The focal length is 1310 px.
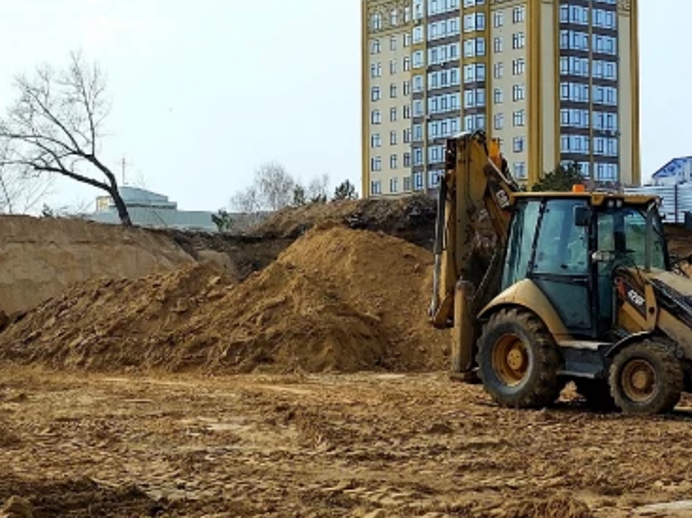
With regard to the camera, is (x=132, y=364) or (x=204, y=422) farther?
(x=132, y=364)

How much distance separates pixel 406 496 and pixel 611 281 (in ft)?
20.4

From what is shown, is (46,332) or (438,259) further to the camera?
(46,332)

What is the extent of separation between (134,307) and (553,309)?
45.1 feet

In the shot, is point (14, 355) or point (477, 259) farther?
point (14, 355)

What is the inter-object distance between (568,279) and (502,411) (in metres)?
1.81

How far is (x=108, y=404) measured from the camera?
18.0 metres

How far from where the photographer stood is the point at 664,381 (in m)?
14.7

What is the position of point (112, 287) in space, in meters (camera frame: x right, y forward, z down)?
(-5.33, 29.63, 0.64)

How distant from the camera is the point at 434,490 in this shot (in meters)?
10.5

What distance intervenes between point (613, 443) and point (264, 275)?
49.5ft

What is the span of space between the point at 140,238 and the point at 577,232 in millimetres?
30674

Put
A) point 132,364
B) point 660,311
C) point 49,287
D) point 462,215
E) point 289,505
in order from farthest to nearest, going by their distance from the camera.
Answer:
point 49,287
point 132,364
point 462,215
point 660,311
point 289,505

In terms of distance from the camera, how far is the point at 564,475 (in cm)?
1132

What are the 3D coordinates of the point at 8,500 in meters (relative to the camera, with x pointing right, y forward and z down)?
(-2.28, 8.73, 1.64)

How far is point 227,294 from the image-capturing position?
2764cm

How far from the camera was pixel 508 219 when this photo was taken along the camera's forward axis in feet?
58.1

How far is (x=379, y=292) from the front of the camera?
2803cm

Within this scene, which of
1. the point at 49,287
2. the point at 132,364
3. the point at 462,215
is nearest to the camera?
the point at 462,215

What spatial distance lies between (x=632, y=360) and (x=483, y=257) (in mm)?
3152

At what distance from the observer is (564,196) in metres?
15.9

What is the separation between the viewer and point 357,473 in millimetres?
11459

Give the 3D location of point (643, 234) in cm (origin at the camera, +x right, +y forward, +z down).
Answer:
(353, 1588, -29)
